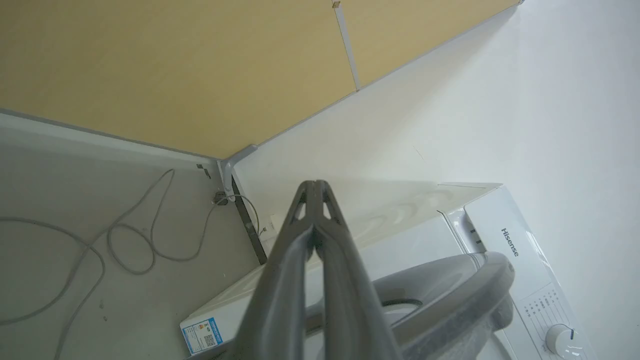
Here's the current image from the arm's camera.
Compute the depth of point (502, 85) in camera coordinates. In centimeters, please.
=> About 89.2 cm.
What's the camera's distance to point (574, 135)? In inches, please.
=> Estimated at 32.1 in.
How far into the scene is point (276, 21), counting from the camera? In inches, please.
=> I'd say 21.5 in.
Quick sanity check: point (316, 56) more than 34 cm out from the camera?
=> Yes
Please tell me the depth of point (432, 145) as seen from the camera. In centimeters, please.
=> Point (432, 145) sits about 95.9 cm away.
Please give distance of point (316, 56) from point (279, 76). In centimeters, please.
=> About 12.5 cm apart.
